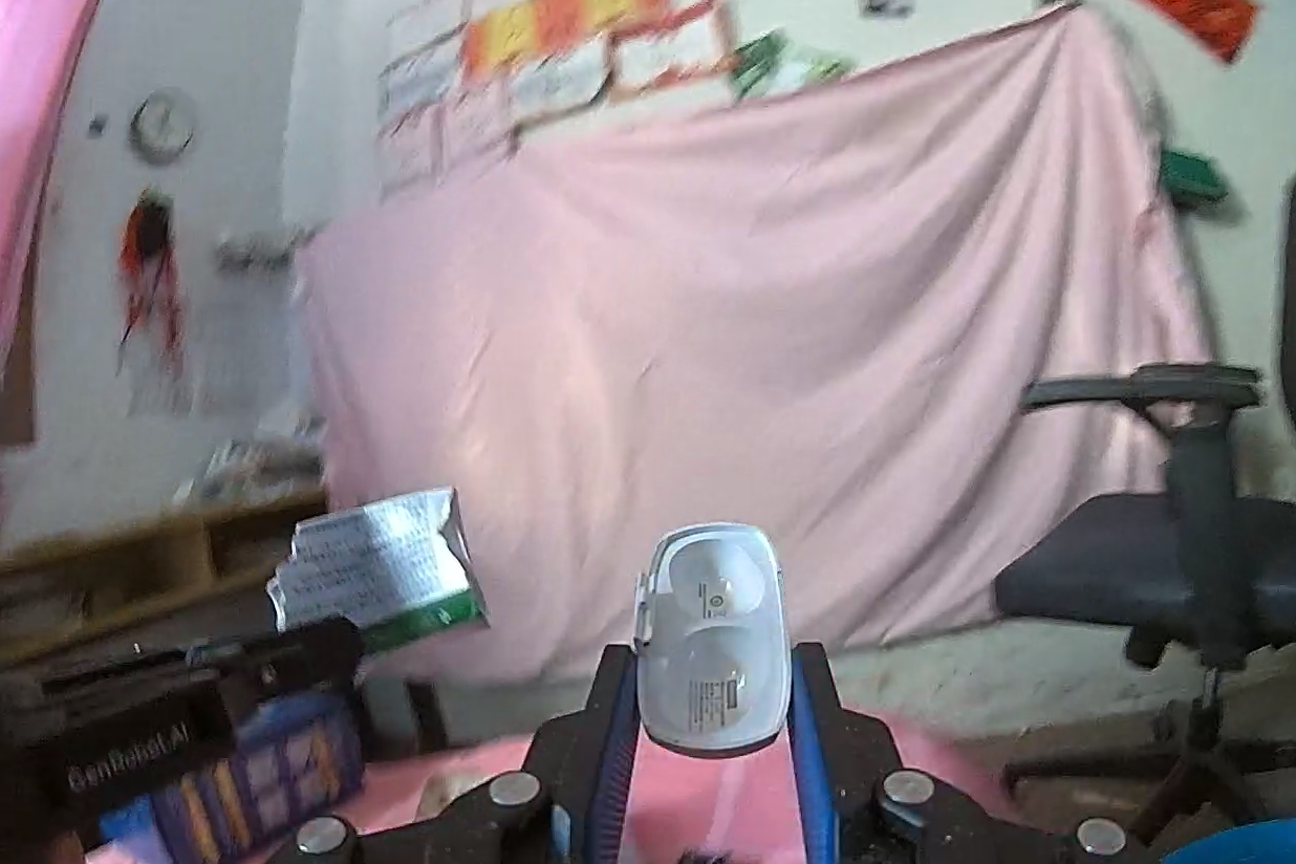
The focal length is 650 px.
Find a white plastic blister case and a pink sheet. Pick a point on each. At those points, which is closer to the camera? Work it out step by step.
White plastic blister case: at (714, 640), depth ≈ 11.5 cm
Pink sheet: at (718, 362), depth ≈ 118.6 cm
Comparison: 11.5 < 118.6
Closer to the camera: white plastic blister case
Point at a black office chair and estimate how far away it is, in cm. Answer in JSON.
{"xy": [1242, 552], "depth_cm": 41.3}
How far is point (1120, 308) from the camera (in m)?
0.955
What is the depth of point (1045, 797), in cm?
92.3
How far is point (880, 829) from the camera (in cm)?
7.2
